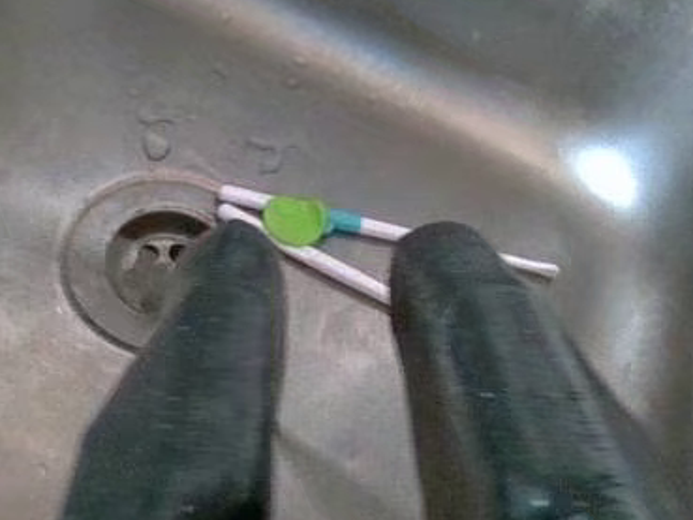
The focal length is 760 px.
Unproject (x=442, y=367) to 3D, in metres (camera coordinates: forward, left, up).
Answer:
(0.073, -0.009, -0.010)

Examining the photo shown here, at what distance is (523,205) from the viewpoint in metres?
0.35

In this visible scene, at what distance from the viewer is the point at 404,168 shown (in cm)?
34.5

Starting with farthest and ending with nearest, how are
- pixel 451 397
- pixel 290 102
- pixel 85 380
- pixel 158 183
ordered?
pixel 290 102
pixel 158 183
pixel 85 380
pixel 451 397

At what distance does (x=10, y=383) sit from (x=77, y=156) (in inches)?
3.80

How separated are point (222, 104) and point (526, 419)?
0.29 m

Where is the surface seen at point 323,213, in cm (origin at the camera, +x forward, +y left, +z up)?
(32.3, 1.0, 2.0)

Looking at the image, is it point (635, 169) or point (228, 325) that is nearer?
point (228, 325)

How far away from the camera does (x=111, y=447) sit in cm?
6.1

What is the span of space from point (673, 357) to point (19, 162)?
0.872 feet

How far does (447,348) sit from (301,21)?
0.30 metres

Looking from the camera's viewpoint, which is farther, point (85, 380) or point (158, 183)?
point (158, 183)

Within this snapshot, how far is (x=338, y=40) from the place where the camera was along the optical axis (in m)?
0.35

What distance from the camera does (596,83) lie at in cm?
32.4

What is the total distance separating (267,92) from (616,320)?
17.9cm

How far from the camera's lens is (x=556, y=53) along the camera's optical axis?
324 millimetres

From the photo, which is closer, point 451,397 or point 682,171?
point 451,397

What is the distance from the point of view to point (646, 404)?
296 millimetres

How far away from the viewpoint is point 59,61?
32.3 centimetres

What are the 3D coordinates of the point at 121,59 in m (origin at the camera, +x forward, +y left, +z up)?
(0.333, 0.103, 0.092)

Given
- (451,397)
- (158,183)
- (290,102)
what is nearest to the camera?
(451,397)

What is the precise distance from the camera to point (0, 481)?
9.99 inches

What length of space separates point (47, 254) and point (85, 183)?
0.111ft
